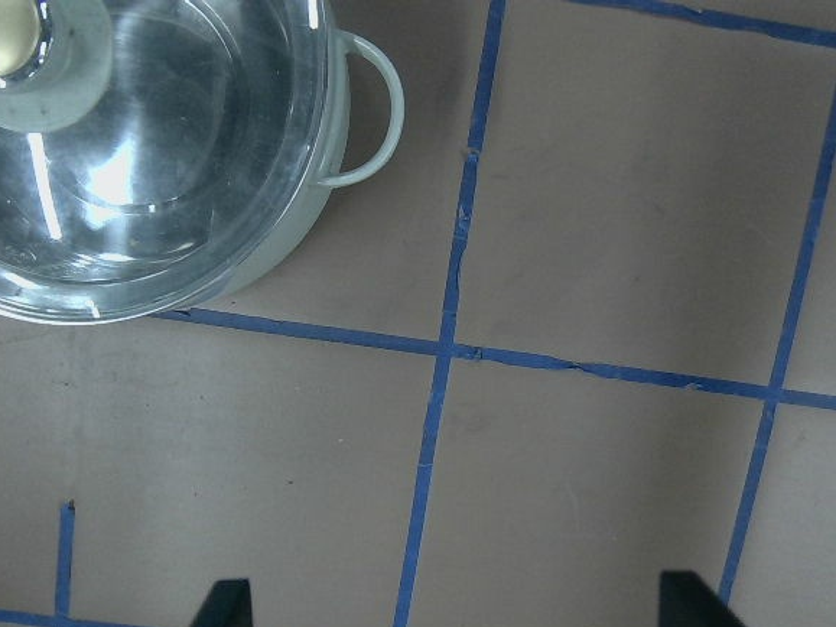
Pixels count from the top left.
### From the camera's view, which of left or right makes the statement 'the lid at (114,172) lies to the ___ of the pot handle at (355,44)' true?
Left.

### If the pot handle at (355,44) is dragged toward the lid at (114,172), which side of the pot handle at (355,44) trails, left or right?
Right.

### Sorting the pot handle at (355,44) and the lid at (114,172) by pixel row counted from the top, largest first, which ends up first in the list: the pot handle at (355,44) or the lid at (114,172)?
The lid.

